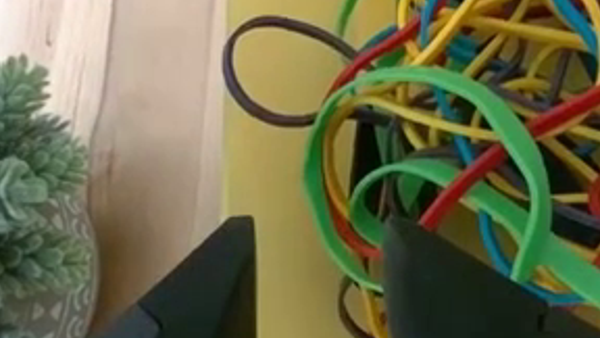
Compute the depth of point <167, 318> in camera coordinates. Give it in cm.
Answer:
Maybe 7.2 cm.
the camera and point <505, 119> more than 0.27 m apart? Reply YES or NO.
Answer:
NO.
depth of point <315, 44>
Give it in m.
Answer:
Somewhere near 0.172 m.
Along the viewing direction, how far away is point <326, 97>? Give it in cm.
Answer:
About 16.6 cm.
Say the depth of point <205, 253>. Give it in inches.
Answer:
About 3.6 in.
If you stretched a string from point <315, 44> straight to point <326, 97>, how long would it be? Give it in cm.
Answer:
They're about 1.6 cm apart.
